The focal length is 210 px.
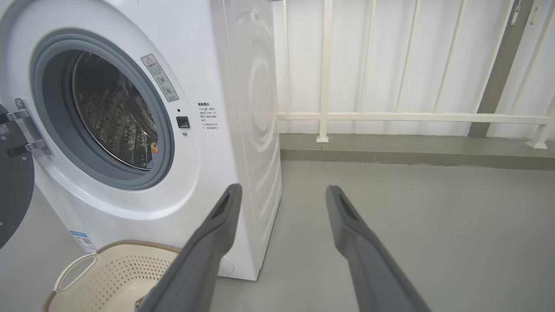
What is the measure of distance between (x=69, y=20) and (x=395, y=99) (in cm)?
120.2

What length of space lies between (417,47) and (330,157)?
0.646m

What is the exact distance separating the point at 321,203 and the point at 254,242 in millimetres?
377

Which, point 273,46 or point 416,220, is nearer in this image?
point 273,46

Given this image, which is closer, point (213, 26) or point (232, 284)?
point (213, 26)

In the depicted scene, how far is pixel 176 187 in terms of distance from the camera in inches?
18.29

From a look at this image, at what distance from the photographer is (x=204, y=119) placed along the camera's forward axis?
360 millimetres

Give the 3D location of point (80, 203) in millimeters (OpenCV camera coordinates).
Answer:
(-509, 126, 526)

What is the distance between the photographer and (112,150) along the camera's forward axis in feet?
1.884

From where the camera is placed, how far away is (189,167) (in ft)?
1.417

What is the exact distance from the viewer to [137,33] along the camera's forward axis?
32.5cm

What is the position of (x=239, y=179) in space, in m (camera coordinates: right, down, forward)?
(-0.073, 0.047, 0.410)

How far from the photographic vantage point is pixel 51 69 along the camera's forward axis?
0.404 m

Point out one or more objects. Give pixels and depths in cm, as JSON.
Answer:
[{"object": "white railing", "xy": [412, 117], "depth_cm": 104.7}]

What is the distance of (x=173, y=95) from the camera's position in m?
0.368

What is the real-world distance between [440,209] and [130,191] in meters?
0.968

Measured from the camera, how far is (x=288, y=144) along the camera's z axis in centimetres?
117.0

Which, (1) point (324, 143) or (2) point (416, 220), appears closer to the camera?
(2) point (416, 220)
